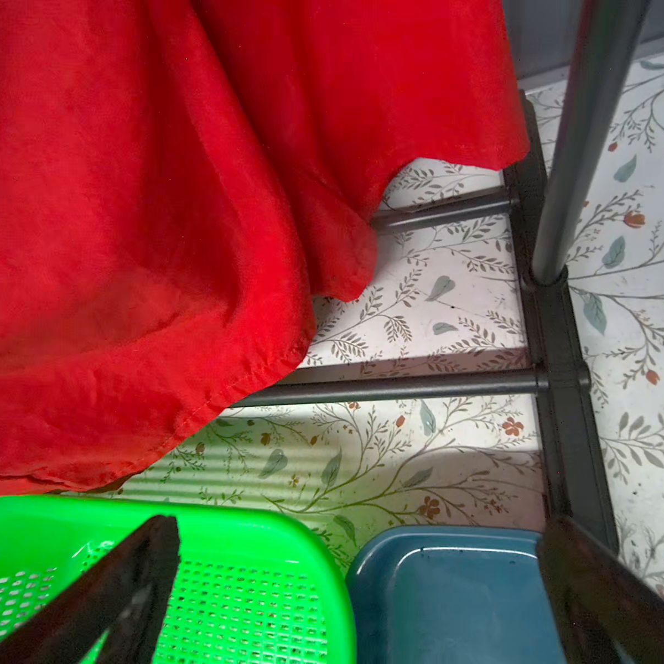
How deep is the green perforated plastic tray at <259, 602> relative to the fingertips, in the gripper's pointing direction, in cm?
Around 12.1 cm forward.
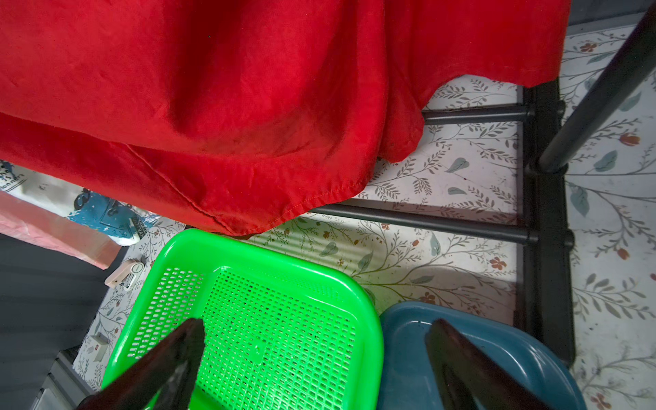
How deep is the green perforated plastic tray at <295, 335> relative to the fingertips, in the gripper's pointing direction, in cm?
Around 15.8 cm forward.
